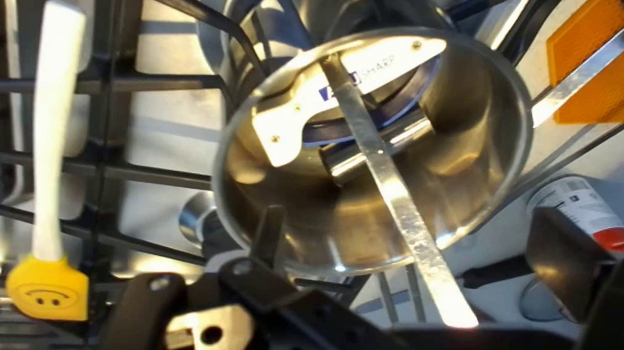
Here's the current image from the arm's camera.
From this vantage point, how far off is the surface at (569, 152)?
A: 18.5 inches B: 32.4 inches
-> A
From this vantage point, how far off is the surface at (15, 263)?
A: 10.4 inches B: 3.0 inches C: 19.3 inches D: 5.6 inches
-> C
From this vantage point, how far off is the orange spatula located at (52, 160)?
A: 12.0 inches B: 7.0 inches
-> A
From this vantage point, how far off is the leaning metal utensil located at (394, 187)?
A: 20.0 inches B: 11.3 inches C: 35.3 inches
-> B
From this vantage point, how far off is the surface at (183, 284)?
A: 4.3 inches B: 2.1 inches
-> A
